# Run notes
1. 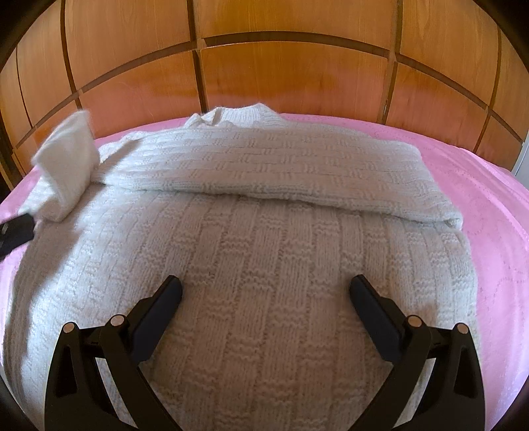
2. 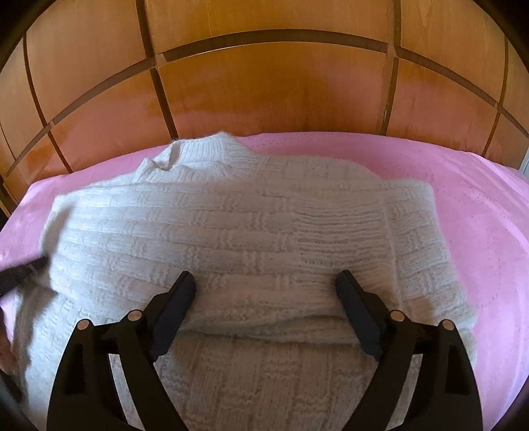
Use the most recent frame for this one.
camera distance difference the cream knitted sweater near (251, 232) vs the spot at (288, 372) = 5.9 cm
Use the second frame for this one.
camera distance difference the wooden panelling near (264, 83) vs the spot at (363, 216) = 11.7 cm
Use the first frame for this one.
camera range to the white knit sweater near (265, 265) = 10.7 cm
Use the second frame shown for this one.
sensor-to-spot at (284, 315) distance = 9.3 cm
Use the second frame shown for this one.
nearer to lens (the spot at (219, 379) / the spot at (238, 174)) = the spot at (219, 379)
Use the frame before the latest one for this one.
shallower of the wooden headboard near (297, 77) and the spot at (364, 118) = the wooden headboard near (297, 77)
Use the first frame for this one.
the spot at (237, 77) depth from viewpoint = 30.8 cm
